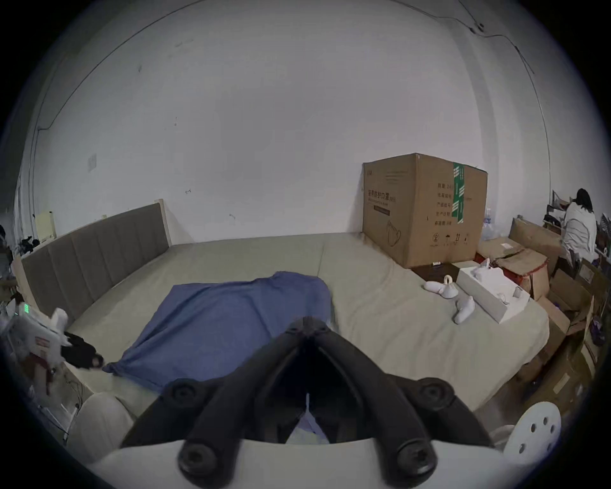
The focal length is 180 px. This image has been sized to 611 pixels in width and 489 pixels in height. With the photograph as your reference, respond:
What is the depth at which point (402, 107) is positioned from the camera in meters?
0.984

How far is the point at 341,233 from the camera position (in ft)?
4.133

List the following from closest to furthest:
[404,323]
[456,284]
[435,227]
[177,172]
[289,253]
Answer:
[404,323] → [456,284] → [435,227] → [289,253] → [177,172]

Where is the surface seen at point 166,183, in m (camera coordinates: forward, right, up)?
(1.062, -1.063, 0.471)

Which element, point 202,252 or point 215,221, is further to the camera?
point 215,221

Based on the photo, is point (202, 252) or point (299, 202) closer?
point (202, 252)

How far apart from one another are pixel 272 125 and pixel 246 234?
776 millimetres

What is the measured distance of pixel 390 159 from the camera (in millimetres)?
771

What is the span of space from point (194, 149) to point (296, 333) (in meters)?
1.411

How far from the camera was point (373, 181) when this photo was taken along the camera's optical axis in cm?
101.2

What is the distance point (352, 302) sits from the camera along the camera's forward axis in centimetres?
53.7

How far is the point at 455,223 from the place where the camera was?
2.157 feet

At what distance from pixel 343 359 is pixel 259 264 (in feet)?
2.610

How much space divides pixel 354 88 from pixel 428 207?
3.326 feet

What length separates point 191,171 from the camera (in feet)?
3.489

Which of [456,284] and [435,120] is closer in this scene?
[456,284]

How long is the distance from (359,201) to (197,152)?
1.222 metres

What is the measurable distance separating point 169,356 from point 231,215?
1031 millimetres

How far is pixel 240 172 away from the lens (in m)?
1.105

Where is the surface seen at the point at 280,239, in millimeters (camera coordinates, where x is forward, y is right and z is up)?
(1179, -164, 35)

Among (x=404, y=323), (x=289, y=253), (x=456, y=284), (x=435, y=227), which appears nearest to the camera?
(x=404, y=323)

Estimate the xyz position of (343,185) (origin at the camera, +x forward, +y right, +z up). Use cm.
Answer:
(118.7, 26.0, 41.2)

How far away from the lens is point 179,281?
2.191ft
